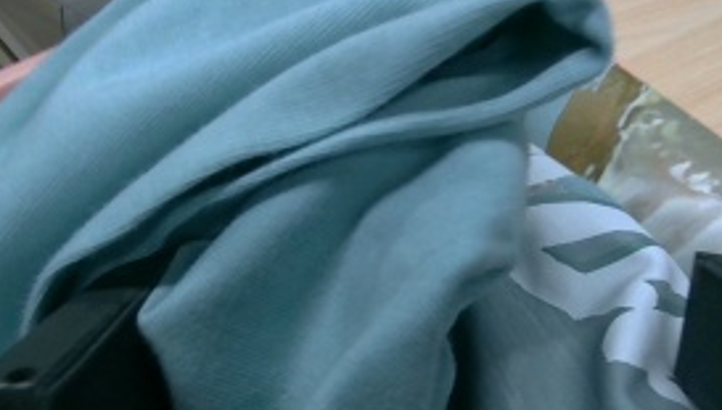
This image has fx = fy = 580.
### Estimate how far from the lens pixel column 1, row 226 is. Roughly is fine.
0.08 metres

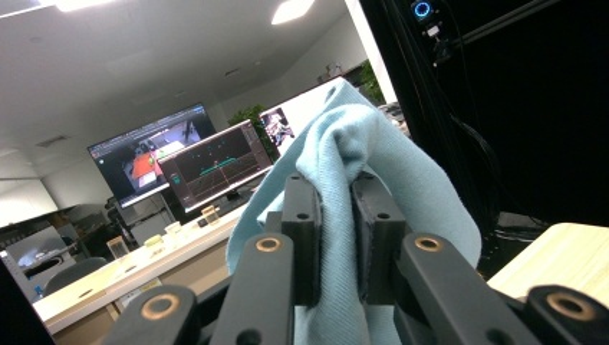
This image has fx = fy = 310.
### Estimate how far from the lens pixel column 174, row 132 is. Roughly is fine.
4.72 metres

